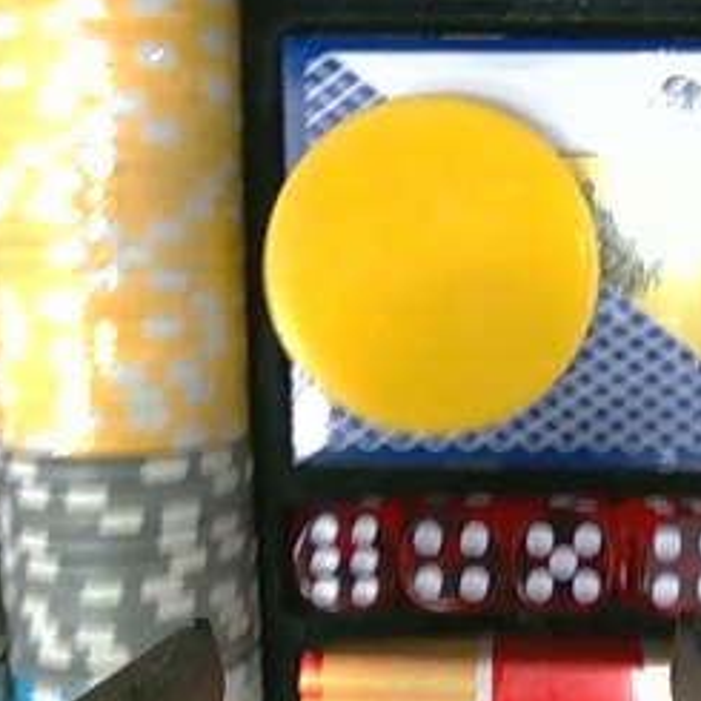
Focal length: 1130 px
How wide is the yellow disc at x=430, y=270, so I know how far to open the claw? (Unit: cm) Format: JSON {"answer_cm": 5.0}
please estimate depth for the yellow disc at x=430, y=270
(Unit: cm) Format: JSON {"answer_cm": 17.0}
